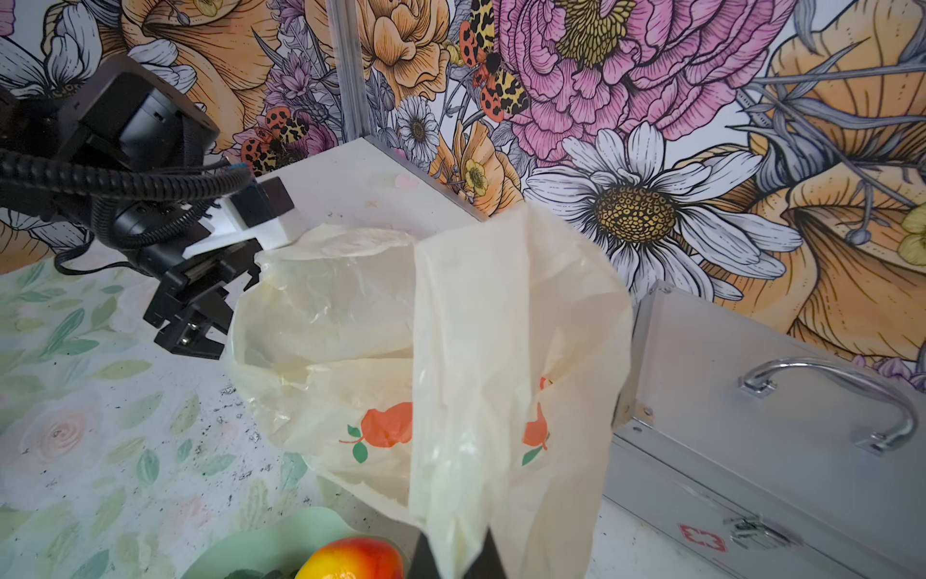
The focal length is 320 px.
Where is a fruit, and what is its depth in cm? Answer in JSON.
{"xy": [358, 558], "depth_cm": 23.6}
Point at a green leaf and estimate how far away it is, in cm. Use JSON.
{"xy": [111, 509], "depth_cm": 31.9}
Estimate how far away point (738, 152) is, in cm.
33.9
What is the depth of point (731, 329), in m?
0.298
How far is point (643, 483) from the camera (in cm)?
29.2
